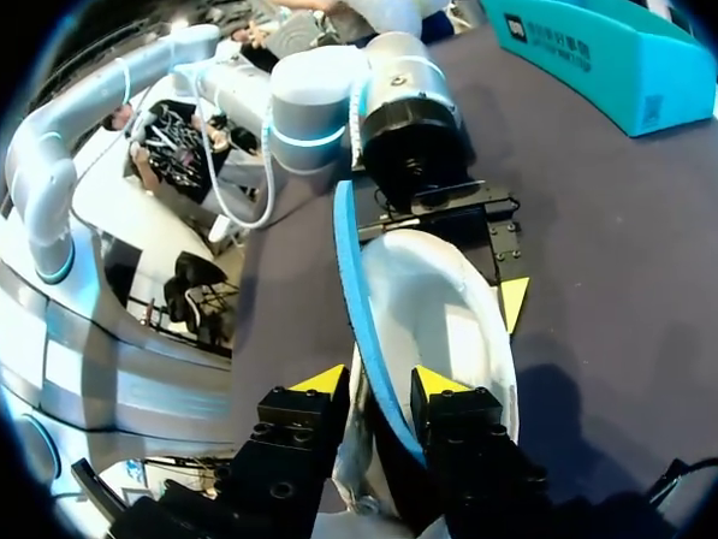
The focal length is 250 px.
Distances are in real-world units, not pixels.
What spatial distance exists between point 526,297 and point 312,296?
0.24 meters

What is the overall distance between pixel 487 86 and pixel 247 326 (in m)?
0.54

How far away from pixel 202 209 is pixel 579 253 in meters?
3.03

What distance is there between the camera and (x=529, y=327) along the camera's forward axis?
0.512 ft

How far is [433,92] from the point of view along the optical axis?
0.18m

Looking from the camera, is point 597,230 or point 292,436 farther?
point 597,230

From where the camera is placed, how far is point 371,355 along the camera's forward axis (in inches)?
3.43

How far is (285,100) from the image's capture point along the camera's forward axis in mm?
225

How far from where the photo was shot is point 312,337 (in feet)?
0.93

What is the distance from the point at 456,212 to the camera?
173 mm

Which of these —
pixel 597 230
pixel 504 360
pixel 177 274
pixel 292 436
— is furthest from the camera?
pixel 177 274

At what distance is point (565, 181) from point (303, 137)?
0.975 ft

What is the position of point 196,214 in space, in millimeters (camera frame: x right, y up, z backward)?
(-1874, 626, -2430)

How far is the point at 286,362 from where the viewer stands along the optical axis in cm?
29.2

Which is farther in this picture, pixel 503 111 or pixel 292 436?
pixel 503 111

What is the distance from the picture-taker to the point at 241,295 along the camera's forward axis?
428mm

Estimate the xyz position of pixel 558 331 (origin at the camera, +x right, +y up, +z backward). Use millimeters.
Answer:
(147, -46, -141)
